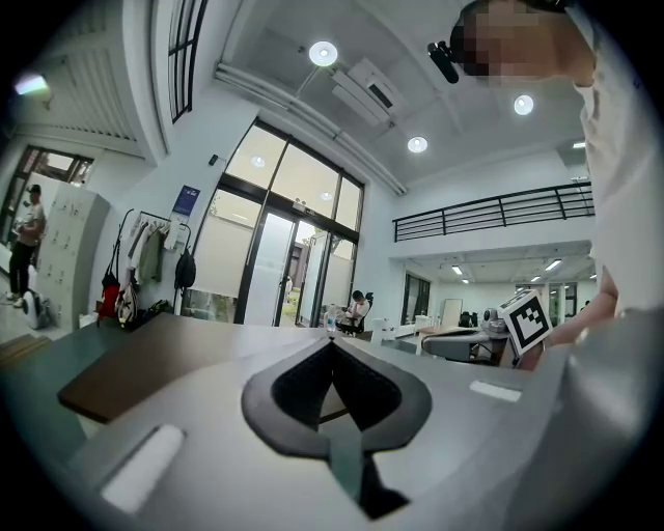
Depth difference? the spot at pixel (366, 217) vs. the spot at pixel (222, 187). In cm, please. Something like 193 centimetres.
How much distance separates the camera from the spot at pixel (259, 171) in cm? 268 centimetres, roughly.
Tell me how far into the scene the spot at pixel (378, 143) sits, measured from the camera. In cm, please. About 410 centimetres from the camera.
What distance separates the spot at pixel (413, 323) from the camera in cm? Estimated at 610 centimetres.
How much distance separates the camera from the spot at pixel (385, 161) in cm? Depth: 452 centimetres.
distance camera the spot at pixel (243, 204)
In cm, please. It's roughly 252 centimetres from the lens.
